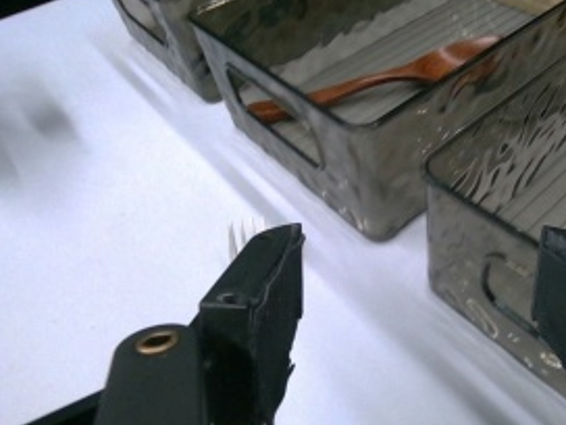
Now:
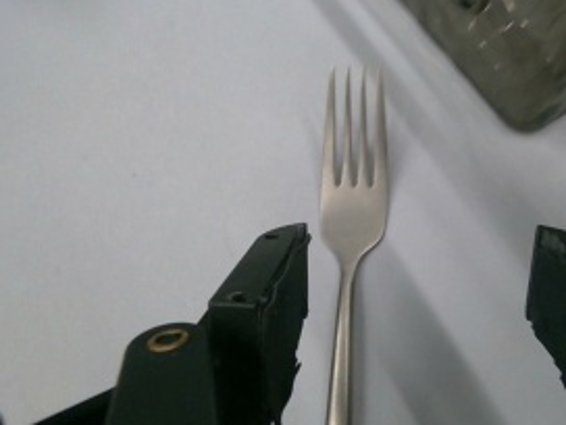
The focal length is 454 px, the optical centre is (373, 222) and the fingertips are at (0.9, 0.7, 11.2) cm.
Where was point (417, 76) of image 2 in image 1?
[301, 217]
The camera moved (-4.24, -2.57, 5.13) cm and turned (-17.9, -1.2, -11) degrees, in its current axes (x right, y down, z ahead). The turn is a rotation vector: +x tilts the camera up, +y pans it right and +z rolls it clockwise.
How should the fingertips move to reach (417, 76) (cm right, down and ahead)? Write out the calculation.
In image 1: (301, 217)
Lens distortion: small
Corrected for the turn = (301, 217) rotated by (17.9, 1.2, 11) degrees = (323, 57)
Shift in x = 323 - 417 = -94 px
Pixels from centre = 323 - 373 = -50 px
Depth = (focal length * move right - pixels from centre * move ahead) / shift = (454 * (-4.24) - (-50) * 5.13) / (-94) = (-1924.96 - (-256.5)) / (-94) = -1668.46 / (-94) = 17.7 cm
Right of the camera = (x - centre x) * depth / focal length = (417 - 373) * 17.7 / 454 = 1.7 cm
Down from the camera = (y - centre y) * depth / focal length = (76 - 222) * 17.7 / 454 = -5.7 cm
Offset = (right, down, depth) - fingertips = (1.7, -5.7, 17.7) - (0.9, 0.7, 11.2) = (0.8, -6.4, 6.5) cm
Between the fingers? no
